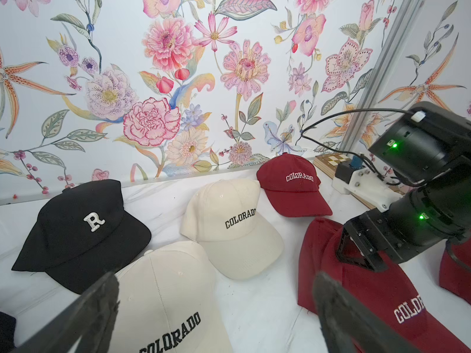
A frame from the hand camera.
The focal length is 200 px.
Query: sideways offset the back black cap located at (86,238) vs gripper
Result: 248 mm left
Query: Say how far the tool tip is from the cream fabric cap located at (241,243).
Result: 338 mm
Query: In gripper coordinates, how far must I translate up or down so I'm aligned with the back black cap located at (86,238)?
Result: 189 mm down
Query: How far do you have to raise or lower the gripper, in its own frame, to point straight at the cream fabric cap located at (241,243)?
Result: 226 mm down
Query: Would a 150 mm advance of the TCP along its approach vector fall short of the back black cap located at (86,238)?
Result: Yes
